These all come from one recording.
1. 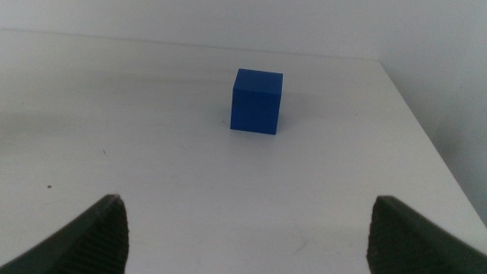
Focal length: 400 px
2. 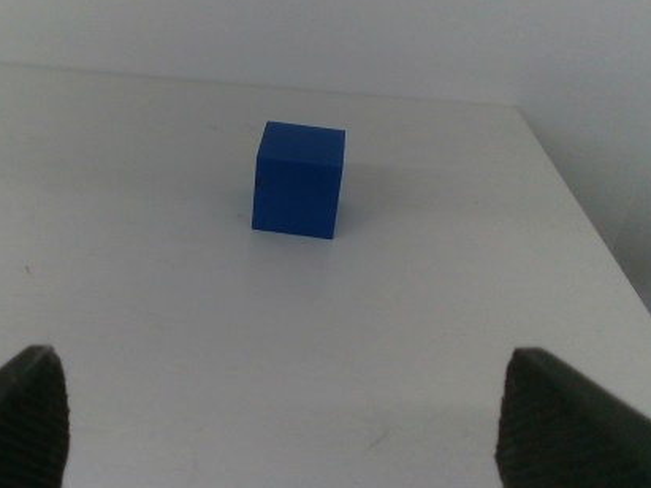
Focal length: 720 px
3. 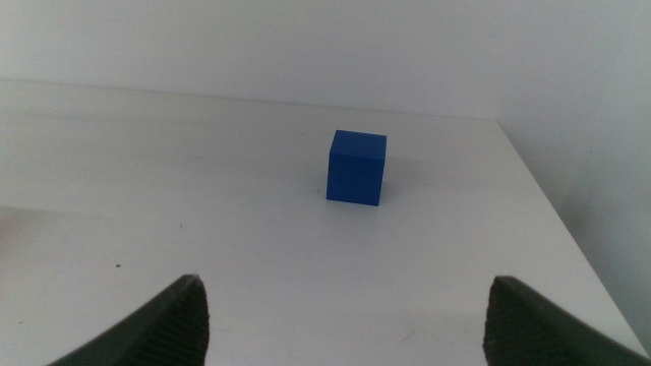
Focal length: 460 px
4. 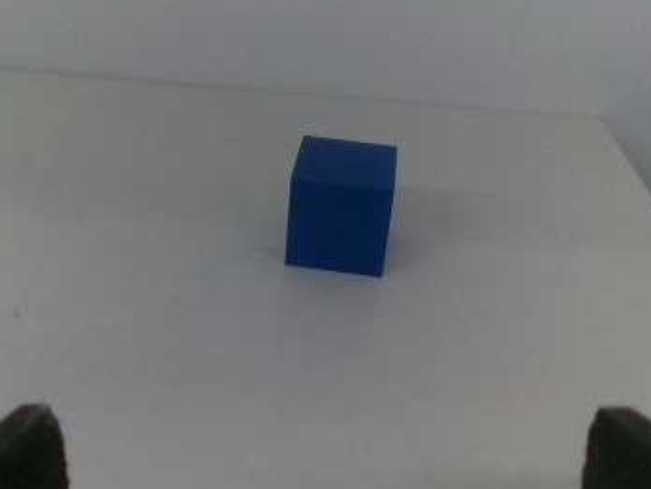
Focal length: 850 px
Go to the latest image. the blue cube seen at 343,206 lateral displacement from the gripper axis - 0.8 inches right
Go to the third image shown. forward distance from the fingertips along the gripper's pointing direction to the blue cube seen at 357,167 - 11.8 inches
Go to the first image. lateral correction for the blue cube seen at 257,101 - Right
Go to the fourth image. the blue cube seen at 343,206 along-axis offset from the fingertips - 11.8 inches
